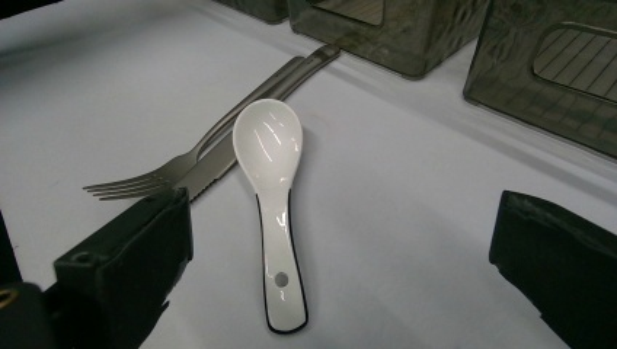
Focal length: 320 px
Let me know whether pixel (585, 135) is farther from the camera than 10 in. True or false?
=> false
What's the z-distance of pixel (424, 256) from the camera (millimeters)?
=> 147
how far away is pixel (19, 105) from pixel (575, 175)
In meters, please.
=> 0.415
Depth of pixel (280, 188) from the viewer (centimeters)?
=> 17.0
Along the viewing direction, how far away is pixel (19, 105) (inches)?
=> 10.9
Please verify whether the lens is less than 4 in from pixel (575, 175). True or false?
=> false
